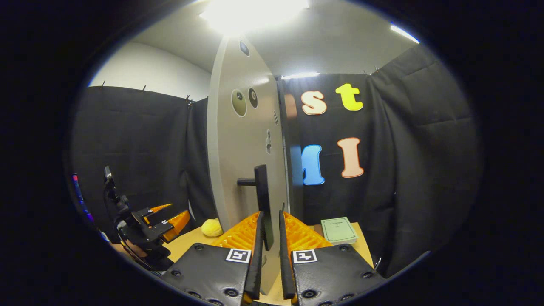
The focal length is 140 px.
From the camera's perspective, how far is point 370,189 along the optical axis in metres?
0.695

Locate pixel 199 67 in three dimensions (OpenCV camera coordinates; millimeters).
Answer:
(-984, -1354, 1260)

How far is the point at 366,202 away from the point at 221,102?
0.984 m

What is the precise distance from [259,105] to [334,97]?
813mm

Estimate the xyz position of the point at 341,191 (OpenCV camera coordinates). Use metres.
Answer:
(0.447, 0.262, 0.772)

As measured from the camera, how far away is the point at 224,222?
0.359 feet

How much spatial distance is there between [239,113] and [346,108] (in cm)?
89.0

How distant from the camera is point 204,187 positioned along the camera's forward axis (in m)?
0.769

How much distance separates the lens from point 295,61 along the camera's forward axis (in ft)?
3.075

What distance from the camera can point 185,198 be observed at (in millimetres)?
775

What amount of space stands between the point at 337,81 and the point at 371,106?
0.338m

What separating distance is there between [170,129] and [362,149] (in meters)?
1.340

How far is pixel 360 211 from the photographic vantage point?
0.715 metres

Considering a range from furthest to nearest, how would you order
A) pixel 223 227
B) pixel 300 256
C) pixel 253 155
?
1. pixel 253 155
2. pixel 223 227
3. pixel 300 256

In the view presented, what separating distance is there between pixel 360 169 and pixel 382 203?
0.329 metres

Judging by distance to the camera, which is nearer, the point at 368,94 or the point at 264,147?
the point at 264,147

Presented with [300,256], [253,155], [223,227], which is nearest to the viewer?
[300,256]

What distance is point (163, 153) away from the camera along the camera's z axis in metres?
0.710

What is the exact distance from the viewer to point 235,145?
0.144m

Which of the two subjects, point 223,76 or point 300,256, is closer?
point 300,256

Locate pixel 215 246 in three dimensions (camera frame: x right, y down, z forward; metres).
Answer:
(-0.035, 0.064, 0.062)

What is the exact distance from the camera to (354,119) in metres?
0.764

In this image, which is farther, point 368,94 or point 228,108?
point 368,94
